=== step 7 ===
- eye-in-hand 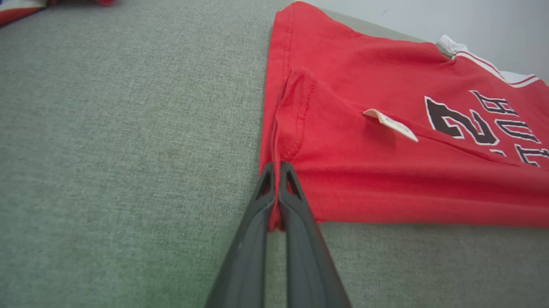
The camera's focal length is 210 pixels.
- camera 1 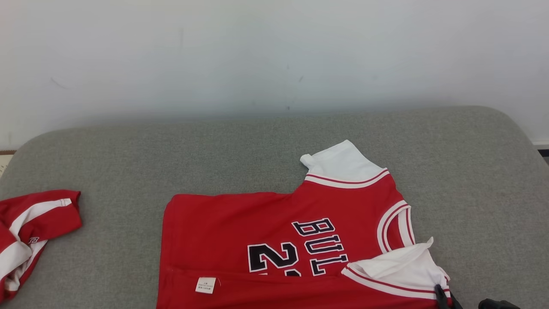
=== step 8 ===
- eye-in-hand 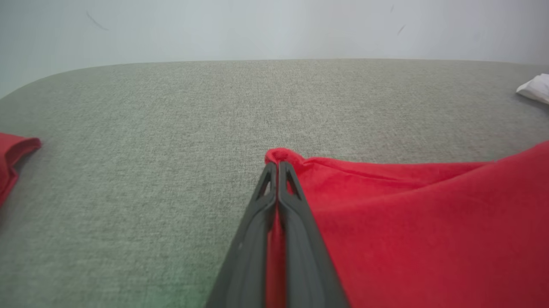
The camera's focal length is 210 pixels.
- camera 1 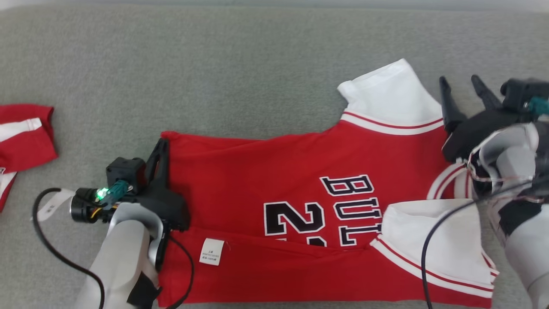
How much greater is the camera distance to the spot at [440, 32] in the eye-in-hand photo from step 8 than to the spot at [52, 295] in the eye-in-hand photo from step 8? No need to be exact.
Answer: 33 cm
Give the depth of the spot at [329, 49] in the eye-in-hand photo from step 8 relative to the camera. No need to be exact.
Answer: 42 cm
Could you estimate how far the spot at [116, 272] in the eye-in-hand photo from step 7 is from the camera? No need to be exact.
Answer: 9 cm
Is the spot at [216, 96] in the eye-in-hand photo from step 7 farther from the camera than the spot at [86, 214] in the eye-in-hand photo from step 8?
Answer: yep
